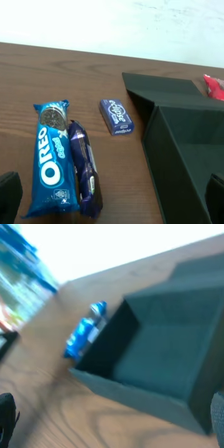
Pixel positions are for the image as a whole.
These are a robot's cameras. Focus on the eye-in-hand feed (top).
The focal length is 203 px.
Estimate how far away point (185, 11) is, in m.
0.583
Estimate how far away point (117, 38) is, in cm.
60.1
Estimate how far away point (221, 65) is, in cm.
70.2
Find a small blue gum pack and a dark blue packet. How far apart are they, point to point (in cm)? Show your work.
Small blue gum pack: at (116, 116), depth: about 34.8 cm
Dark blue packet: at (83, 168), depth: about 25.4 cm
Difference across the image: about 7.7 cm
Depth difference = 34.8 - 25.4 = 9.4 cm
Straight-line distance = sqrt(difference across the image^2 + depth difference^2) = sqrt(7.7^2 + 9.4^2) = 12.2 cm
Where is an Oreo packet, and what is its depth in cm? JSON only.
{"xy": [53, 162], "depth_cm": 23.7}
